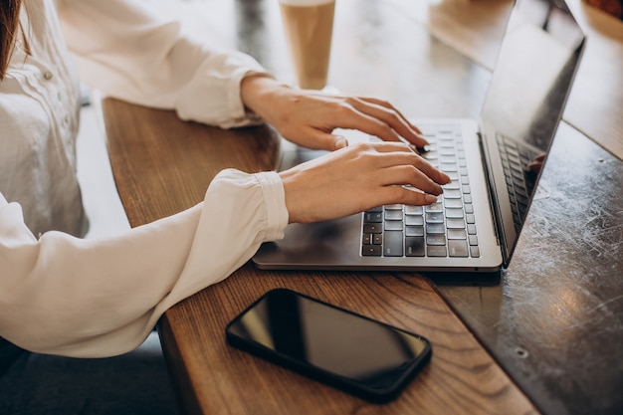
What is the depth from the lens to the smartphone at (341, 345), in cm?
54.1
